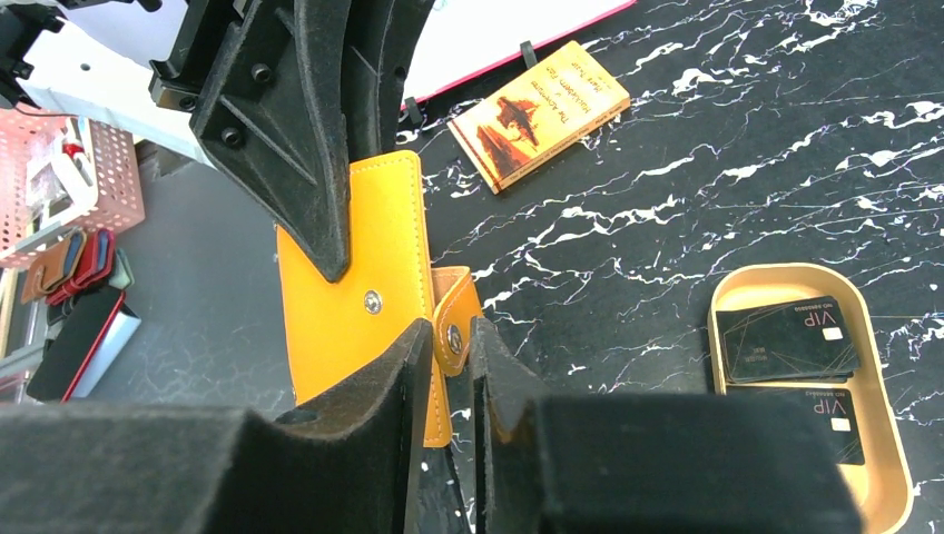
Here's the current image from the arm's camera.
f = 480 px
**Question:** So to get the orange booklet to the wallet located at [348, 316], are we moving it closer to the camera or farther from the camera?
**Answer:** closer

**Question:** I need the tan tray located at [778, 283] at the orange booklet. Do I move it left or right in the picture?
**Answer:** left

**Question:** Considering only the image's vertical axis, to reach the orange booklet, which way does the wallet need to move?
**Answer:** up

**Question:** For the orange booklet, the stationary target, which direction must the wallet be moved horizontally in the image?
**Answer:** right

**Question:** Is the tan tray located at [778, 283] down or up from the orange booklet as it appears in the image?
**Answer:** down

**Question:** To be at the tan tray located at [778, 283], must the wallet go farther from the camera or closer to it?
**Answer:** farther

